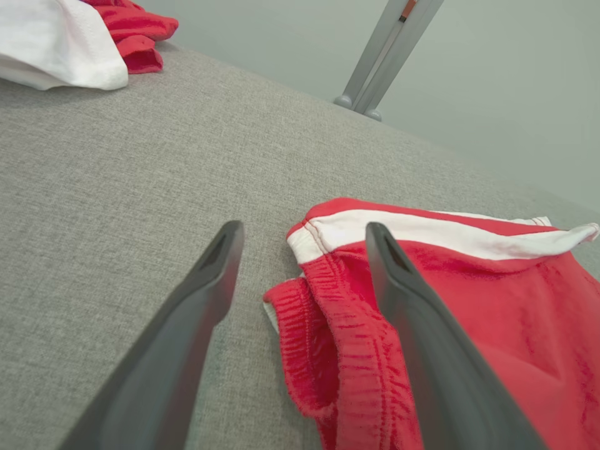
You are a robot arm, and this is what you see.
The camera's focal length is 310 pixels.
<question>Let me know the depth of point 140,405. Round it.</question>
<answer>about 0.05 m</answer>
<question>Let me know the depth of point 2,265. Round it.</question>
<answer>about 0.13 m</answer>
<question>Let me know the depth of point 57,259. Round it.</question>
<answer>about 0.14 m</answer>
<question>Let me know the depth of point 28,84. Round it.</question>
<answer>about 0.18 m</answer>
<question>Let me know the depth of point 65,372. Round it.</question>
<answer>about 0.12 m</answer>
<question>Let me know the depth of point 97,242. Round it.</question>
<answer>about 0.15 m</answer>
